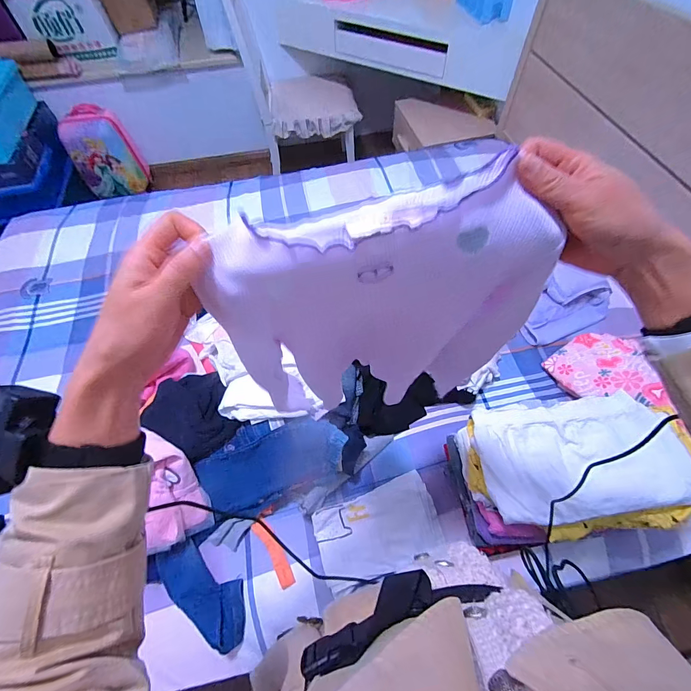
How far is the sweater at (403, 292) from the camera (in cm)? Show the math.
Endpoints: (233, 346), (563, 228)
True size ≈ 38.3 cm
Apparent size = √((563 - 233)² + (346 - 228)²) = 350 px
Focal length ≈ 350 px
Distance from the camera = focal length × true size / apparent size = 350 × 38.3 / 350 = 38.3 cm
